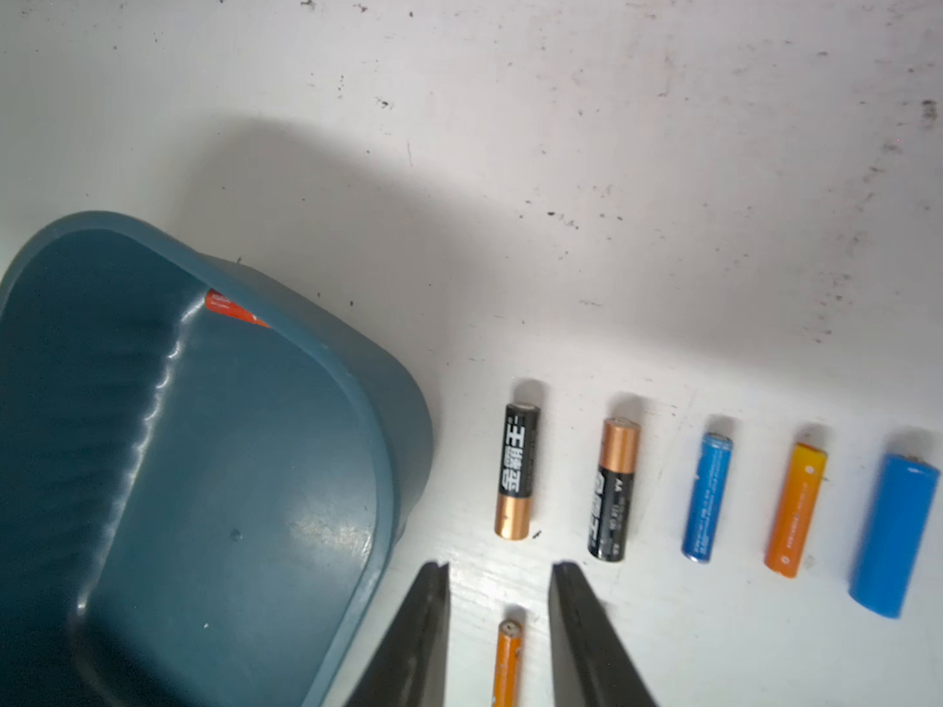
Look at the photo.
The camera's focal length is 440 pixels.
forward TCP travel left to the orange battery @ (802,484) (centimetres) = 5.3
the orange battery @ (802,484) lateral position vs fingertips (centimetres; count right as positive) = 10.7
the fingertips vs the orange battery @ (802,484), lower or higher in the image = lower
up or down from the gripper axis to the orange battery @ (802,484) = down
